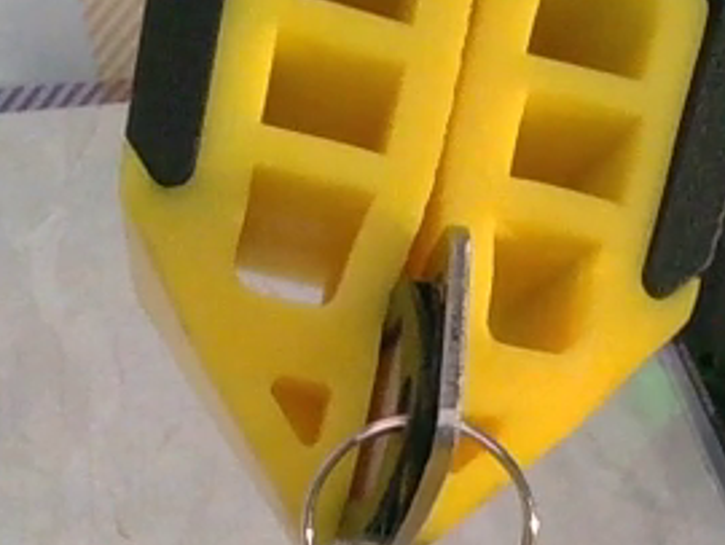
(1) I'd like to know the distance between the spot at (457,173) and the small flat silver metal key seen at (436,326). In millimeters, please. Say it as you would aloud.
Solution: fourteen millimetres
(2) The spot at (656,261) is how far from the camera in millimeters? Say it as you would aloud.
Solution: ninety-one millimetres
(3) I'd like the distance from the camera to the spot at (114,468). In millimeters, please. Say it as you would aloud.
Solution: four hundred forty-three millimetres
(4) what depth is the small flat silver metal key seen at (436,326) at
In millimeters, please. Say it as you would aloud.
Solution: eighty-four millimetres
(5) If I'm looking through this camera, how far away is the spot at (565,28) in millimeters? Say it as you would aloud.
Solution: ninety-six millimetres
